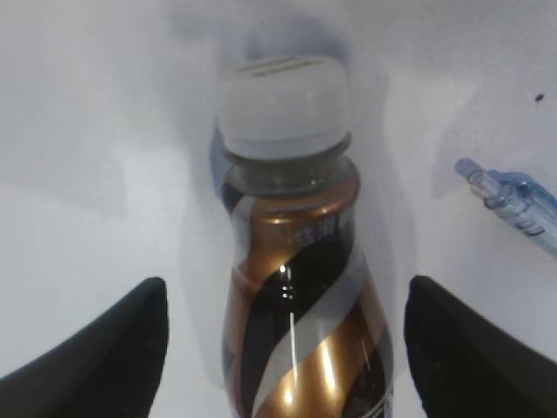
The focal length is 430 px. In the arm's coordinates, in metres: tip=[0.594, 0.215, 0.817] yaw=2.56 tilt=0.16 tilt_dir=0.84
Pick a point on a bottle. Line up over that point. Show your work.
Bottle: at (300, 331)
Going straight down, the gripper lands at: (287, 307)
Error right in the picture ≈ 0.004 m
Error up in the picture ≈ 0.000 m
Picture right, in the arm's axes = (cos(yaw), sin(yaw)) = (cos(2.56), sin(2.56)) = (-0.836, 0.549)
Picture up, in the arm's axes = (-sin(yaw), cos(yaw)) = (-0.549, -0.836)
Move = error right * picture right + error up * picture up = 0.004 * (-0.836, 0.549) + 0.000 * (-0.549, -0.836) = (-0.003, 0.002) m
Target = tip + move = (0.594, 0.215) + (-0.003, 0.002) = (0.591, 0.217) m
Length of the move = sqrt((-0.003)^2 + 0.002^2) = 0.004 m
Lined up before moving (within 0.02 m)? 0.004 < 0.02, so yes
